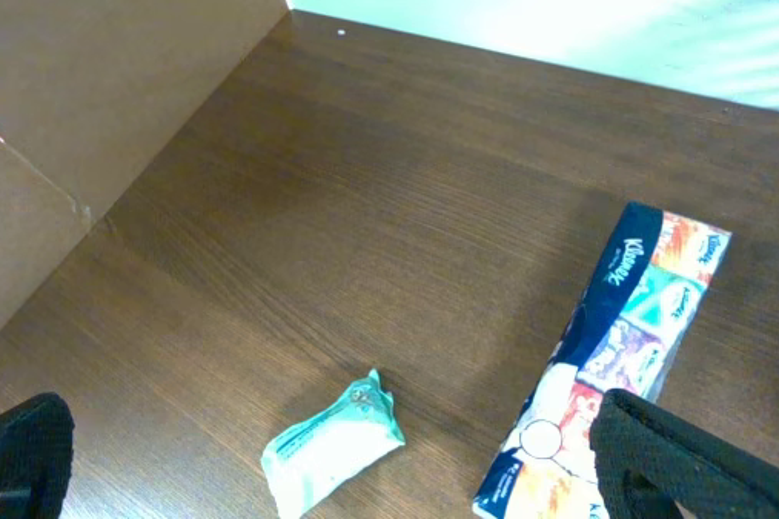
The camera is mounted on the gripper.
Q1. The green packet closer than 17 centimetres to the fingertips? Return a boolean.
A1. False

